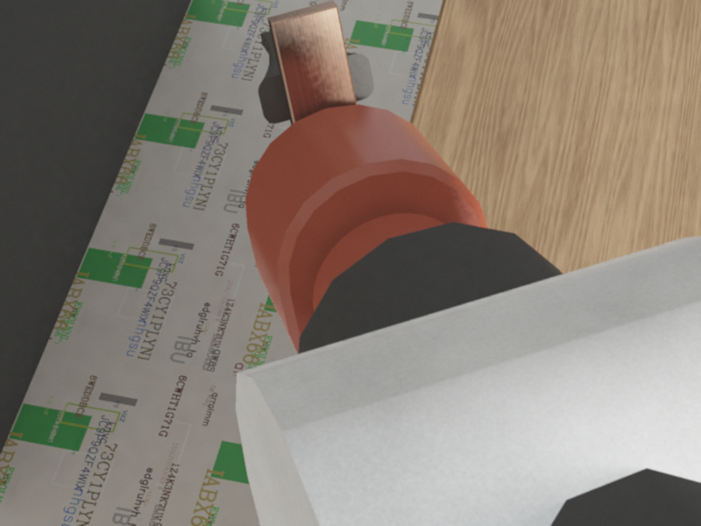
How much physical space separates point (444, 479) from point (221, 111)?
142.4 cm

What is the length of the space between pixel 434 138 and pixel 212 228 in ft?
2.796

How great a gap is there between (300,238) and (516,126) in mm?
357

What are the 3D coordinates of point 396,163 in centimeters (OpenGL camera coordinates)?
(1.2, 2.6, -40.5)

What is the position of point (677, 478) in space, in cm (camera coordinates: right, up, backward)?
(5.8, -3.8, -27.9)

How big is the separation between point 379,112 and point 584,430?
0.179 m

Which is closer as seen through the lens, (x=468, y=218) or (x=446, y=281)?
(x=446, y=281)

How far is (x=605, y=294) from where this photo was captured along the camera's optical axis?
30.6cm

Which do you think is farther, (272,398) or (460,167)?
(460,167)

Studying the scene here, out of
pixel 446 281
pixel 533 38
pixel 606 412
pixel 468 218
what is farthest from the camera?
pixel 533 38

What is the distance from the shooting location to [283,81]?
439 mm

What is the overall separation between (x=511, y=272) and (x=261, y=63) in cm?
139.9

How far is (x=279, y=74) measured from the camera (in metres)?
0.442

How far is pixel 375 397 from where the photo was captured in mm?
286

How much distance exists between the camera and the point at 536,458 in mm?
277

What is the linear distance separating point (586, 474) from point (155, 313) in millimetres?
1251

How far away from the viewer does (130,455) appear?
140.8 centimetres

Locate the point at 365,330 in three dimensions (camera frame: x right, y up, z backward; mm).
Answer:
(3, -15, -342)

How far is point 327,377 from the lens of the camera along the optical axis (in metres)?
0.295

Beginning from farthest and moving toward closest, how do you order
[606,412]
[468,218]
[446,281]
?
1. [468,218]
2. [446,281]
3. [606,412]

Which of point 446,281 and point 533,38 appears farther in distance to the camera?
point 533,38

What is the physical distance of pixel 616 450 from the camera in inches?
10.99

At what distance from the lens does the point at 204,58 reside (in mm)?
1727
